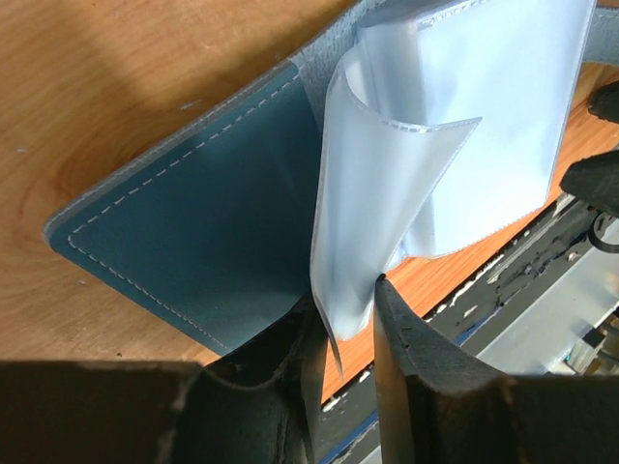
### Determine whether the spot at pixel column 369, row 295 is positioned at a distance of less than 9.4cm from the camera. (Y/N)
N.

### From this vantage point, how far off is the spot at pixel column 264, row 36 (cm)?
9.0cm.

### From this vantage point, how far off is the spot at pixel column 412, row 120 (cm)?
10.4cm.

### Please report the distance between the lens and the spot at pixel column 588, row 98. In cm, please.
18.3cm.

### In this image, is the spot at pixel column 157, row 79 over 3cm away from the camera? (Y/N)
Y.

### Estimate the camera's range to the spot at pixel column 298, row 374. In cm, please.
6.9cm.

